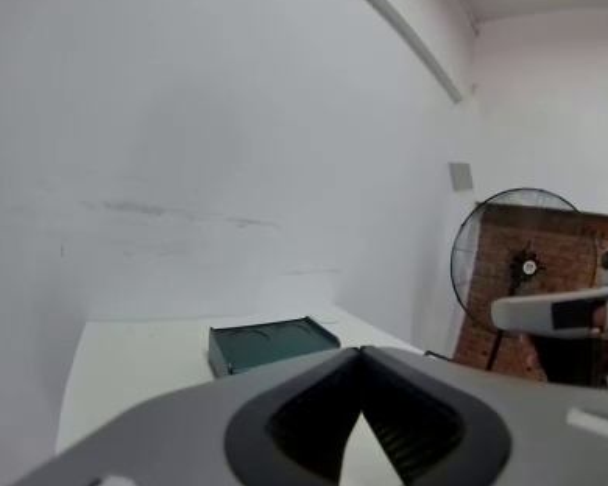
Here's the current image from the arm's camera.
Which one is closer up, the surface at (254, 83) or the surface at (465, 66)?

The surface at (254, 83)

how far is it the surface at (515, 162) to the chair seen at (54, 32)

Not in view

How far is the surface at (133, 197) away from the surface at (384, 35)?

118.3 centimeters

